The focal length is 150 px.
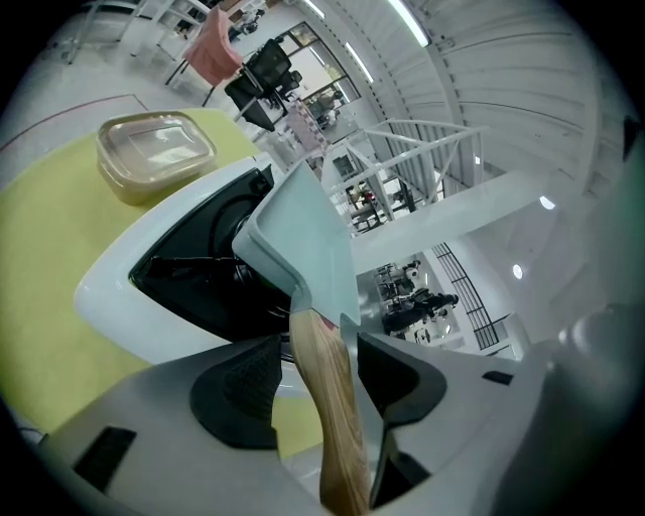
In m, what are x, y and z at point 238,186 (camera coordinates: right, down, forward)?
(-0.097, -0.086, 0.155)

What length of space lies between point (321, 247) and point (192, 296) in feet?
0.567

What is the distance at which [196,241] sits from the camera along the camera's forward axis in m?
0.098

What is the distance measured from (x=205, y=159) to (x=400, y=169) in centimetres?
201.8

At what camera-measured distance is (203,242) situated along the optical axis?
104 mm

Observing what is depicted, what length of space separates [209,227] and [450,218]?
1287 millimetres

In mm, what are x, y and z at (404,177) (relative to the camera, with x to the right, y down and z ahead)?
(996, -997, 1563)

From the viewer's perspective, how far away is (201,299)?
88mm

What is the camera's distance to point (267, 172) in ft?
0.636

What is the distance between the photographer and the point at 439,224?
35.78 inches

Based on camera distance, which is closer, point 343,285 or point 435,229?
point 343,285

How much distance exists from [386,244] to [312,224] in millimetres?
986

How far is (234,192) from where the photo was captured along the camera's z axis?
14.7 cm

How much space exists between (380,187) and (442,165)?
1020 millimetres

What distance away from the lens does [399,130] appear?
1655mm

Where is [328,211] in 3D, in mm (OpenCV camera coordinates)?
(11, -84, 248)

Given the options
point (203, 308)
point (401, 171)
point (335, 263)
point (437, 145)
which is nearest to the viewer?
point (203, 308)

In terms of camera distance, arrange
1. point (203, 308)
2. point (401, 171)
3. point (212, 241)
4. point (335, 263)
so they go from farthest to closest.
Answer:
point (401, 171)
point (335, 263)
point (212, 241)
point (203, 308)

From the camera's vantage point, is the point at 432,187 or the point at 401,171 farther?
the point at 401,171

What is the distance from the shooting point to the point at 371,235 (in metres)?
1.172

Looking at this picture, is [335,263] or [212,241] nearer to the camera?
[212,241]

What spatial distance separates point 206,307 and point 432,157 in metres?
2.198

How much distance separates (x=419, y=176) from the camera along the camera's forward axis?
1.158 m
